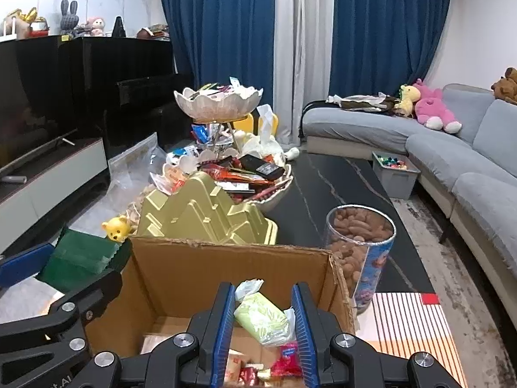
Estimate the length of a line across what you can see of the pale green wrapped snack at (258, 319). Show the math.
Physical size ≈ 1.7 cm
Edge pixels: (247, 331), (274, 304)
Size in the image = √((274 - 247)² + (331 - 304)²) = 38 px
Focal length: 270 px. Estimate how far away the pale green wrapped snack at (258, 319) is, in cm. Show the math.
Depth = focal length · physical size / size in the image = 270 · 1.7 / 38 = 12.1 cm
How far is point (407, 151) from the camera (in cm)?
159.1
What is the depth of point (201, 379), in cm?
6.4
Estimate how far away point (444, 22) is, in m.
1.686
